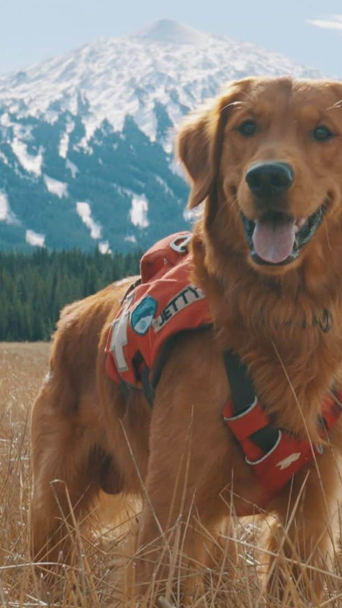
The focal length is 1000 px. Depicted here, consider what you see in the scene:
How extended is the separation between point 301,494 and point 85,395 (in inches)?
47.0

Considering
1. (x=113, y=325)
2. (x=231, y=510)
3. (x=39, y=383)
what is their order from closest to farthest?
(x=231, y=510), (x=113, y=325), (x=39, y=383)

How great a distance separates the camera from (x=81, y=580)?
8.99 feet

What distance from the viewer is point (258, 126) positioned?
129 inches

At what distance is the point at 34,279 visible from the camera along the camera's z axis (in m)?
76.2

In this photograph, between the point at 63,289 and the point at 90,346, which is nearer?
the point at 90,346

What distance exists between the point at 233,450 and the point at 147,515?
32 centimetres

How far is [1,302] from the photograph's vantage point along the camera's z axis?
7086 cm

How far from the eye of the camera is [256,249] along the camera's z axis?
119 inches

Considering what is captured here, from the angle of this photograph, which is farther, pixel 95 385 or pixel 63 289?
pixel 63 289

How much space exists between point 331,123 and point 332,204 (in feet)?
0.92

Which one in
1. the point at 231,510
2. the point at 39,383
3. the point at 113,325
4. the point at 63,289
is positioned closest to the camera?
the point at 231,510

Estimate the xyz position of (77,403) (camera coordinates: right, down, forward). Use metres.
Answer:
(-0.37, 0.39, 3.89)

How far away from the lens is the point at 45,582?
10.6 feet

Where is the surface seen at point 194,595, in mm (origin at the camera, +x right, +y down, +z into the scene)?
(68, 840, 2830)

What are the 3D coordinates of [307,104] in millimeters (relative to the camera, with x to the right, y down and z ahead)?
(442, -644, 3272)

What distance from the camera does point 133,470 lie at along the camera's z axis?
136 inches

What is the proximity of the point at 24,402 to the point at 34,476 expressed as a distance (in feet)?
10.8

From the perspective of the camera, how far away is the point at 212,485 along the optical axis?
2.92 meters

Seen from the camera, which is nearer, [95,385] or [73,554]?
[73,554]

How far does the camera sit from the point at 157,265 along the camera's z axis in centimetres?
373

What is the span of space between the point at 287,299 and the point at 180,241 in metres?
0.90

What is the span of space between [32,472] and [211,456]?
1.29 m
